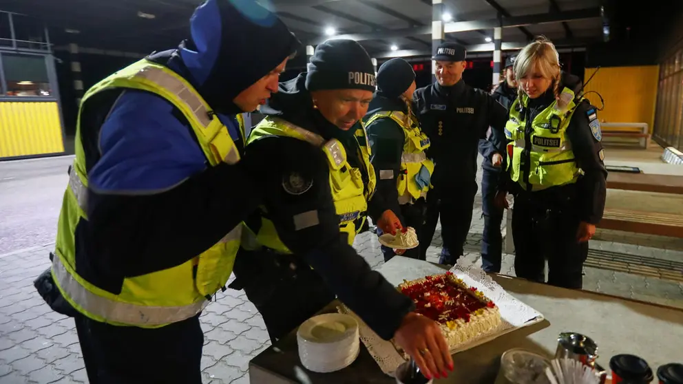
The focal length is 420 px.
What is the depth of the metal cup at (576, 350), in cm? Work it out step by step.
Edge pixels: (557, 342), (597, 353)
Physical size ~ 11.3 cm
Size in the image = sqrt((597 - 557)**2 + (353 - 342)**2) = 41 px
Distance = focal length * physical size / size in the image = 420 * 11.3 / 41 = 115.8 cm
